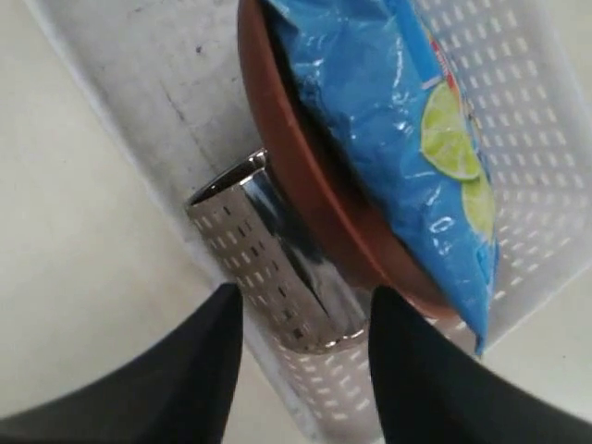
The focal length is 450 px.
The spot at <368, 207> and the spot at <293, 393>: how much farther off is the second one?
[A] 11 cm
[B] 6 cm
Answer: [A] 11 cm
Give an estimate of the distance between the spot at <247, 237> and the spot at <278, 277>. Give it in centimetres. Roughly is fine.
Answer: 2 cm
How far does the camera sit from the spot at <247, 237>?
[A] 16 cm
[B] 26 cm
[C] 10 cm
Answer: [A] 16 cm
Distance from camera: which is greater, the spot at <359, 117> or the spot at <278, 277>?
[A] the spot at <278, 277>
[B] the spot at <359, 117>
Answer: [A] the spot at <278, 277>
what is distance between the spot at <359, 117> and the spot at <293, 393>
[A] 77 cm
[B] 8 cm
[C] 17 cm
[D] 36 cm
Answer: [C] 17 cm
What is the depth value of the spot at <465, 413>?
[A] 4 cm
[B] 6 cm
[C] 3 cm
Answer: [B] 6 cm
How far is the spot at <393, 326> from where the picture was taken?
[A] 3 cm
[B] 5 cm
[C] 10 cm
Answer: [C] 10 cm
Between the spot at <393, 326> and the spot at <368, 207>, how far is it?
[A] 4 cm
[B] 19 cm
[C] 2 cm
[D] 9 cm
Answer: [A] 4 cm
